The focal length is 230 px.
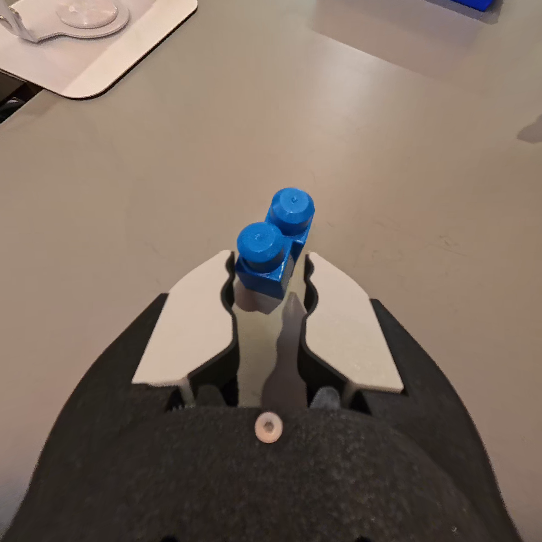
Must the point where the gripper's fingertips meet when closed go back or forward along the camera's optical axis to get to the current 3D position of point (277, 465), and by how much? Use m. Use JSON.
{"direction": "back", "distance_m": 0.100}

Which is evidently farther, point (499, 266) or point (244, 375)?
point (499, 266)

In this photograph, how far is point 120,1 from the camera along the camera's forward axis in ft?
0.892

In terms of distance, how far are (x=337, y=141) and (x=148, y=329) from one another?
0.248 m

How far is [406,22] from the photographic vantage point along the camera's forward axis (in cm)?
32.0

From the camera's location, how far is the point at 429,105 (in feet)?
0.873

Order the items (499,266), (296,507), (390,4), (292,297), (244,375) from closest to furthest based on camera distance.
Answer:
(296,507)
(244,375)
(292,297)
(499,266)
(390,4)

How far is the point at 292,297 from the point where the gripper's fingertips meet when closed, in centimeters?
4.9

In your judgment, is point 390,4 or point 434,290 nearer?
point 434,290

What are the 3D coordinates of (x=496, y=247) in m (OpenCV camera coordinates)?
(0.207, -0.021, 0.208)

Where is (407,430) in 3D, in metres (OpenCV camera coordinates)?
(0.032, 0.037, 0.053)

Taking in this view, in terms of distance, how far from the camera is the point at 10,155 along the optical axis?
199mm

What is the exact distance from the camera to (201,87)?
0.246 metres

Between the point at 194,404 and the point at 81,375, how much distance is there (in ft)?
0.446

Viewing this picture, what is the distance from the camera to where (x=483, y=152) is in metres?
0.247

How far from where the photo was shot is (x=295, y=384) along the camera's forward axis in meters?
0.158

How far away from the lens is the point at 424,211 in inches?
8.48

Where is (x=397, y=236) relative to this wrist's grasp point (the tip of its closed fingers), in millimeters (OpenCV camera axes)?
(114, -21, 60)

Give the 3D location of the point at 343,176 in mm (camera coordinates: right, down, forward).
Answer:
(70, -92, 222)

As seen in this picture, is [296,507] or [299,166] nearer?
[296,507]

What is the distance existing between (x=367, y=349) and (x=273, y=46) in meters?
0.367

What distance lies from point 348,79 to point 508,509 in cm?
40.4

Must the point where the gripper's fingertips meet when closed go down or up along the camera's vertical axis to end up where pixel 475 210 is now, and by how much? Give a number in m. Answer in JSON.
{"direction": "up", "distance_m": 0.049}

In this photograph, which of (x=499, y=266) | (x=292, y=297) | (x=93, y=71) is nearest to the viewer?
(x=292, y=297)

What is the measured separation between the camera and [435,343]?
17.5 centimetres

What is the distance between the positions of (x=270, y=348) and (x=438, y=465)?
123 millimetres

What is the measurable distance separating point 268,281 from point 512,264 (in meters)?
0.225
